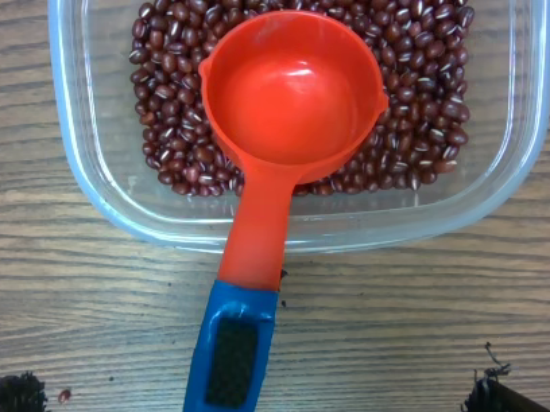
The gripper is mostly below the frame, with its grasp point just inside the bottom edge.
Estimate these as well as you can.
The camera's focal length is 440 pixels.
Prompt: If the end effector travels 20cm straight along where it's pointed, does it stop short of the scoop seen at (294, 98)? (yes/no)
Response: no

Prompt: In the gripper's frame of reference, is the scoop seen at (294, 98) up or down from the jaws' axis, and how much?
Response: up by 5.1cm

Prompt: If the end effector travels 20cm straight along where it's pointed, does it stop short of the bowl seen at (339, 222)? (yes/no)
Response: no

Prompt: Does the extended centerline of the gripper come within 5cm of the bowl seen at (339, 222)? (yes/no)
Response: yes

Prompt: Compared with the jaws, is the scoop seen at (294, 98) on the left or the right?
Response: right

